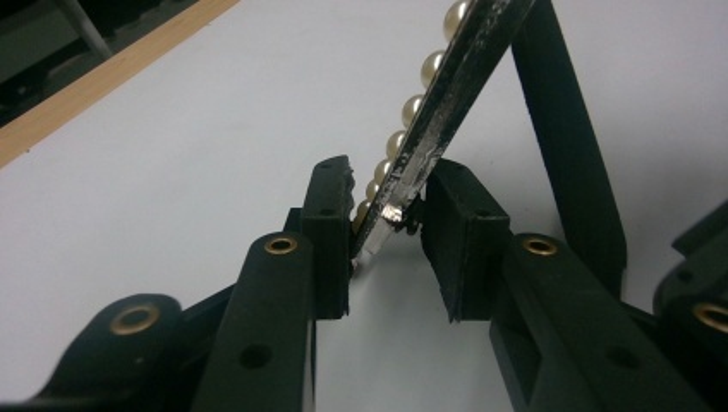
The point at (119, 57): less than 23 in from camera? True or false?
True.
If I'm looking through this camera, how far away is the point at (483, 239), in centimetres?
8.1 cm.
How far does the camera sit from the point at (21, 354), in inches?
6.5 in.
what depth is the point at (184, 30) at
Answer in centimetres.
41.1 cm.
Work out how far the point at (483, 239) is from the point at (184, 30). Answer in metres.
0.449 m.
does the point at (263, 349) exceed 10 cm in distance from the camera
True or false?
False.
